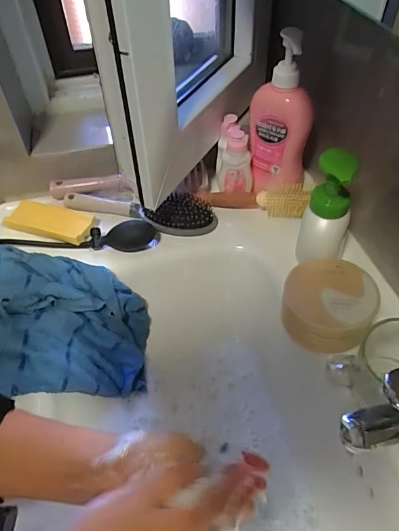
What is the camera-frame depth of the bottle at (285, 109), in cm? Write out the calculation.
Edge pixels: (284, 27), (284, 186)
Actual size across the view ≈ 22.3 cm
Size in the image = 186 − 27 = 159 px
Focal length ≈ 410 px
Distance = focal length × actual size / size in the image = 410 × 22.3 / 159 = 57.5 cm
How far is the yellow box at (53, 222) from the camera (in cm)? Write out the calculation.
Edge pixels: (4, 217), (88, 237)
Actual size across the view ≈ 12.8 cm
Size in the image = √((88 − 4)² + (237 − 217)²) = 86 px
Distance = focal length × actual size / size in the image = 410 × 12.8 / 86 = 61.0 cm
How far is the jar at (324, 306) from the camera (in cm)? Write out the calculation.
Edge pixels: (281, 306), (380, 306)
Actual size across the view ≈ 11.6 cm
Size in the image = 380 − 281 = 99 px
Distance = focal length × actual size / size in the image = 410 × 11.6 / 99 = 48.0 cm
